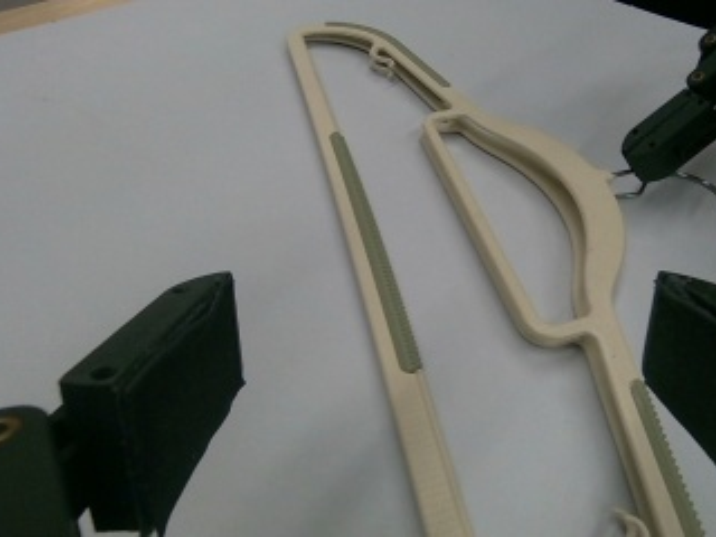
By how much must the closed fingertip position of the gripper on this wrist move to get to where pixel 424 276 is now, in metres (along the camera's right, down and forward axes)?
(0.011, -0.004, 0.098)

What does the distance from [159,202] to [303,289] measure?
0.089m

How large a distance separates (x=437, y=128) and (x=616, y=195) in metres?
0.105

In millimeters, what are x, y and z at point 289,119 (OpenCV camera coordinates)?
(-39, -87, 288)

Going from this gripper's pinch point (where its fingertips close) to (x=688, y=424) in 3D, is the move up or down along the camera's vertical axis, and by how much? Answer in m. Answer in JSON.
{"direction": "down", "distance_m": 0.020}

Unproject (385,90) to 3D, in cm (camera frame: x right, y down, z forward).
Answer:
(1.9, -11.5, 31.3)

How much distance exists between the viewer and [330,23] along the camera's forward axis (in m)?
0.354

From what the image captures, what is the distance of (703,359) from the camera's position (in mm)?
75

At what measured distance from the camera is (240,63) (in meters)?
0.332

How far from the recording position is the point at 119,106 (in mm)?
293

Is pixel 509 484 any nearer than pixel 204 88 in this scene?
Yes

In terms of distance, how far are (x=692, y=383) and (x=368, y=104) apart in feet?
0.851

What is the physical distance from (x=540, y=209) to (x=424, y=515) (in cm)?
16.0

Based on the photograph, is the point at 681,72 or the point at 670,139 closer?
the point at 670,139

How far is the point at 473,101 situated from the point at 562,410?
20.7 cm

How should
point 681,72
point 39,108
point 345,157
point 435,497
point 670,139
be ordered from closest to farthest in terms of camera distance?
point 435,497 < point 670,139 < point 345,157 < point 39,108 < point 681,72

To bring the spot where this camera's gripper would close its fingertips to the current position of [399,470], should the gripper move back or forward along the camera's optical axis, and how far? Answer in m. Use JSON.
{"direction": "forward", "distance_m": 0.043}

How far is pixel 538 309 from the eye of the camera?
199 millimetres

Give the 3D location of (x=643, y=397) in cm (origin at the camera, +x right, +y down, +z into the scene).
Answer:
(10.4, 4.7, 16.8)

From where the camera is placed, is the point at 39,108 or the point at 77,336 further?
the point at 39,108

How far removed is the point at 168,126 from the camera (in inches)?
11.07

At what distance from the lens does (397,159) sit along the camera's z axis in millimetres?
265

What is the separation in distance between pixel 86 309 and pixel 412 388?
13.1 cm

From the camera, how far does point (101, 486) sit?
67 mm

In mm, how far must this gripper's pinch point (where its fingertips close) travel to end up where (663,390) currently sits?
50

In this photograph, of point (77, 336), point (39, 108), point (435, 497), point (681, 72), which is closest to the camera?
point (435, 497)

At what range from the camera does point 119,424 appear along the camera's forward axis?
0.064m
